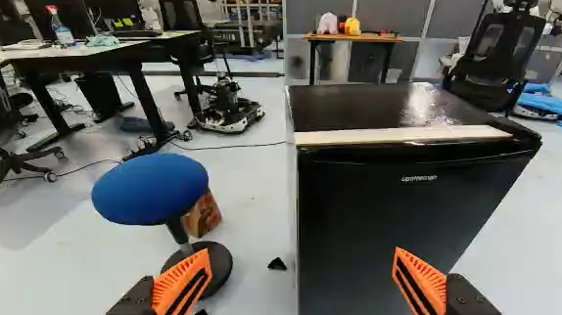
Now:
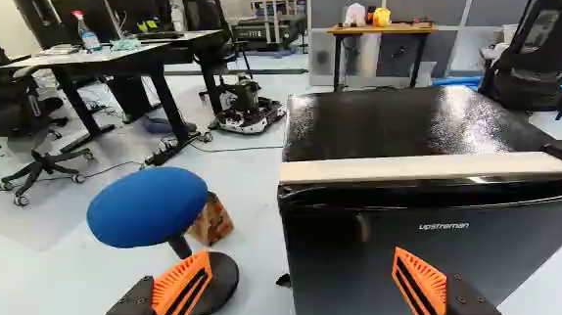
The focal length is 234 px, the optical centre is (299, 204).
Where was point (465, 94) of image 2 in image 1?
[428, 87]
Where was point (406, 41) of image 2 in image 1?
[375, 49]
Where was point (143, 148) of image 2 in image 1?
[117, 146]
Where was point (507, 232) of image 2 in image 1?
[463, 184]
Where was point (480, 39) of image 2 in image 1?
[439, 50]
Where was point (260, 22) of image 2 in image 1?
[235, 26]
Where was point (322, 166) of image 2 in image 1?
[327, 134]
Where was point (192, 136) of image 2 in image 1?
[171, 134]
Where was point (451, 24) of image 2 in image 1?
[414, 36]
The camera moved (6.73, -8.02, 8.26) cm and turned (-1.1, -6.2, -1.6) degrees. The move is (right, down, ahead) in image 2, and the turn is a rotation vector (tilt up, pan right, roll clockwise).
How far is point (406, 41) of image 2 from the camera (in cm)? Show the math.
In image 1: (375, 49)
Lens distortion: small
Without the rotation = (375, 49) rotated by (1.1, 6.2, 1.6) degrees = (410, 38)
Shift in x = 410 - 406 = 4 px, too small to triangulate
Estimated depth ≈ 248.1 cm
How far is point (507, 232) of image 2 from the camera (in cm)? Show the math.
In image 1: (463, 184)
Lens distortion: small
Without the rotation = (463, 184) rotated by (1.1, 6.2, 1.6) degrees = (505, 183)
Shift in y = 183 - 232 = -49 px
Pixels from centre = 183 - 204 = -21 px
Depth = (focal length * move down - pixels from centre * move ahead) / shift = (234 * (-8.02) - (-21) * 8.26) / (-49) = (-1876.68 - (-173.46)) / (-49) = -1703.22 / (-49) = 34.8 cm
